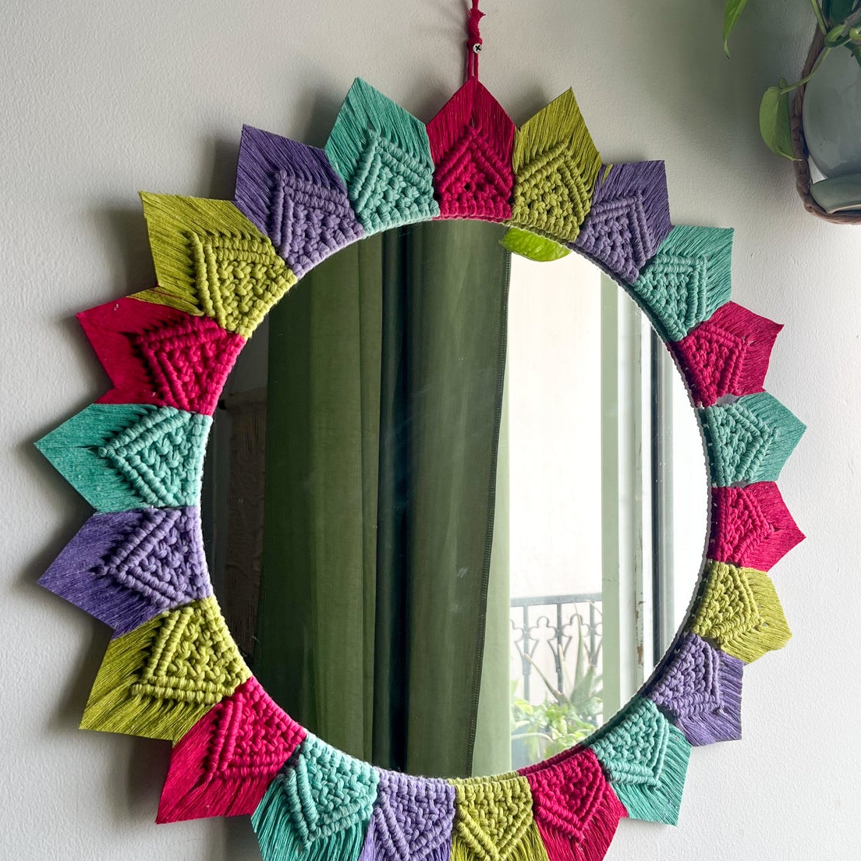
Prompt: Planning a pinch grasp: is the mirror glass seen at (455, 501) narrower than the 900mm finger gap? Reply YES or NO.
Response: YES

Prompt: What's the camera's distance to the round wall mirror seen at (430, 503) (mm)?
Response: 964mm

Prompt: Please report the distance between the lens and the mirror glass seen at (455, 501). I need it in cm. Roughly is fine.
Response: 97cm

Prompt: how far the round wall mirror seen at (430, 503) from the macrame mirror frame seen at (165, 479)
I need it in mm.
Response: 177mm

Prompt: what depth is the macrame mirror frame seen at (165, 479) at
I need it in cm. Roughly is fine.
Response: 89cm

